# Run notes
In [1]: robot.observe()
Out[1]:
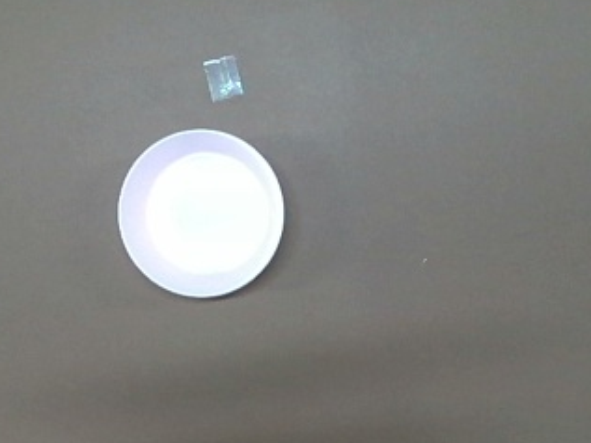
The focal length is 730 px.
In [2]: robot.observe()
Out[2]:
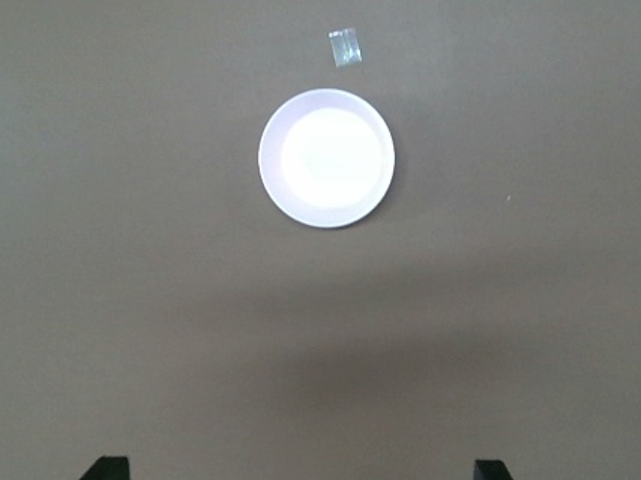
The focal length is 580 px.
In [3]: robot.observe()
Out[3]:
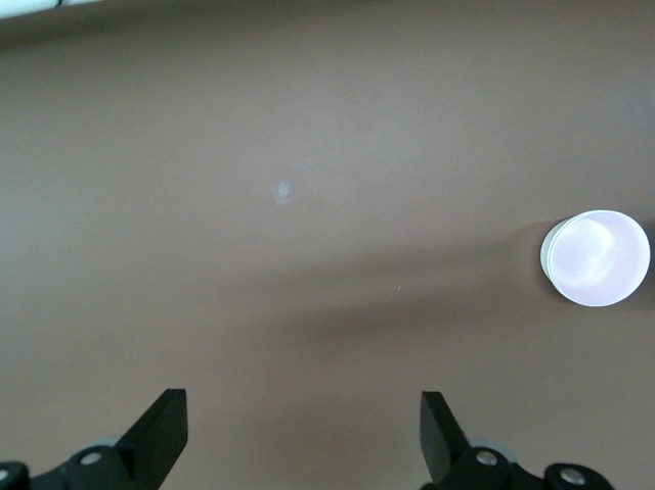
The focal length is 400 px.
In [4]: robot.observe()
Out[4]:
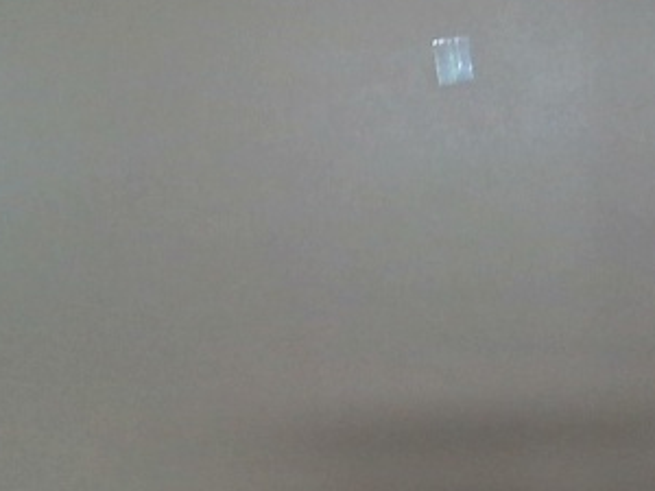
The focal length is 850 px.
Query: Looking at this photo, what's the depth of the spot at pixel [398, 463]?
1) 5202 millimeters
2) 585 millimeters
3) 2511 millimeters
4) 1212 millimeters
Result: 2)
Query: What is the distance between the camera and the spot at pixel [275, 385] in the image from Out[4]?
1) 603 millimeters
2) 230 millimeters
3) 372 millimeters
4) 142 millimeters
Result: 1)
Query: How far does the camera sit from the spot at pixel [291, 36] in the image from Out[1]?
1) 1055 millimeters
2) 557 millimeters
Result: 2)
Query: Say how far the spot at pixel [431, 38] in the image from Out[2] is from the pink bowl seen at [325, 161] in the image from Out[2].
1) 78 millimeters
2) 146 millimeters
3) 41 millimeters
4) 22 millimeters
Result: 2)
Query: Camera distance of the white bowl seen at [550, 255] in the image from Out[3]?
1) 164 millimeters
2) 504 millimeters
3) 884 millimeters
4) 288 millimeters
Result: 2)
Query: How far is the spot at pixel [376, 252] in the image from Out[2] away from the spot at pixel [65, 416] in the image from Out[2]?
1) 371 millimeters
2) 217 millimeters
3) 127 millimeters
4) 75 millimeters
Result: 1)
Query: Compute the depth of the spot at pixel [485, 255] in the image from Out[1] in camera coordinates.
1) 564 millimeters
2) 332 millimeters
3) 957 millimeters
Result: 1)
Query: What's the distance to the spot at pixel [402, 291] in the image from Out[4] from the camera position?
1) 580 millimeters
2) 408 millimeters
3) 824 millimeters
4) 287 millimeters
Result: 1)
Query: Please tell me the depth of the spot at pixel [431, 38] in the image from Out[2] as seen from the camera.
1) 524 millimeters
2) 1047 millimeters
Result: 1)
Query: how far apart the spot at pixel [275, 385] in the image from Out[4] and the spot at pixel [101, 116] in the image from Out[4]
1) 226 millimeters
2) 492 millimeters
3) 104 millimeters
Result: 1)
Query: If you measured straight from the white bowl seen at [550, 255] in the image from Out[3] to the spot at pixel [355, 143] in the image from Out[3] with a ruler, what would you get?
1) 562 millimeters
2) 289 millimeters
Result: 2)
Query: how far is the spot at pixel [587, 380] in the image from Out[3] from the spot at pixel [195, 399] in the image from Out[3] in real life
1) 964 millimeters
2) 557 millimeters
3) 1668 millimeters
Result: 2)
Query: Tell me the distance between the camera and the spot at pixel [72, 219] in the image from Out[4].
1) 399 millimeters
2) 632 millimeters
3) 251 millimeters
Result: 2)
